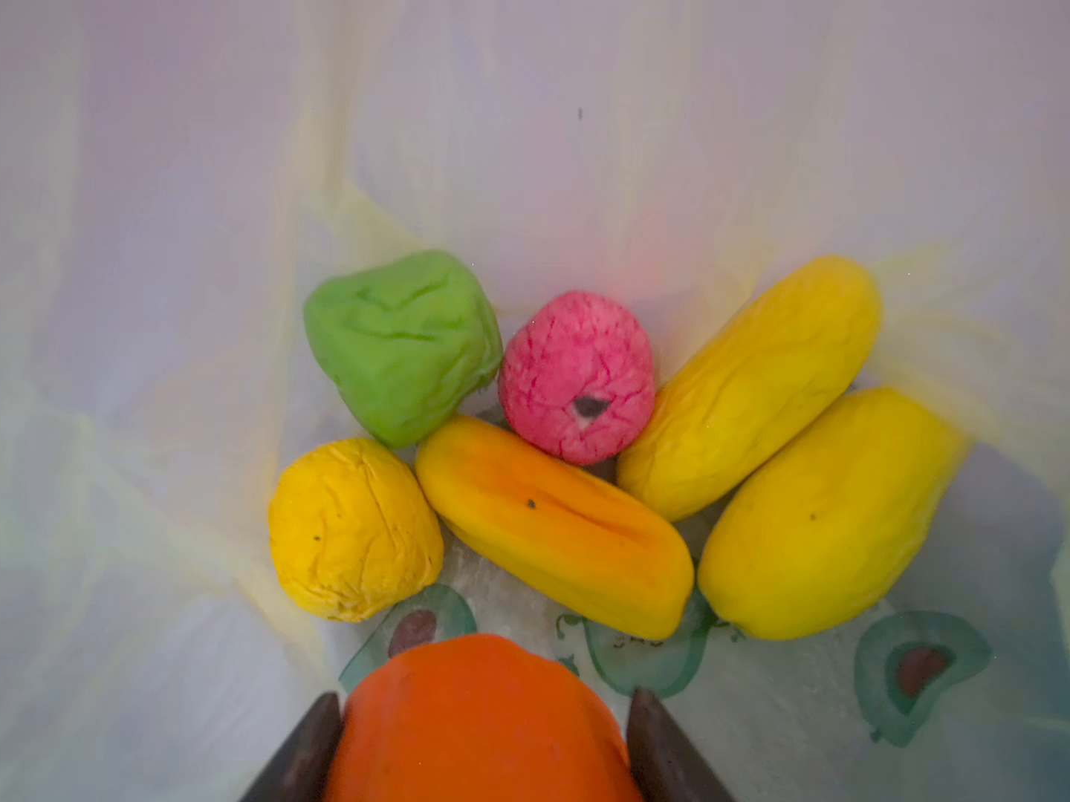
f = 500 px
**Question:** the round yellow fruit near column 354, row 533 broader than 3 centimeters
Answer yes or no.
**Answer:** yes

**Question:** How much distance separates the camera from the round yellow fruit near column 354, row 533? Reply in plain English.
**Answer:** Along the camera's viewing axis, the round yellow fruit near column 354, row 533 is 18.0 centimeters out.

